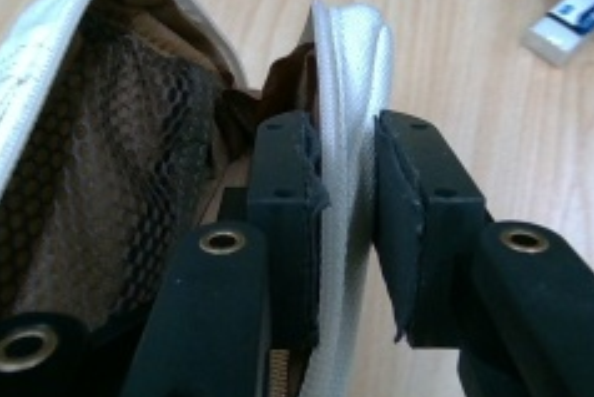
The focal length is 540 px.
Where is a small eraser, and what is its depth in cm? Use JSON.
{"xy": [577, 16], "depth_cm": 21.3}
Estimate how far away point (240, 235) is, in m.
0.077
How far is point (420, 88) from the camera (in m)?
0.220
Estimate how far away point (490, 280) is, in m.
0.072
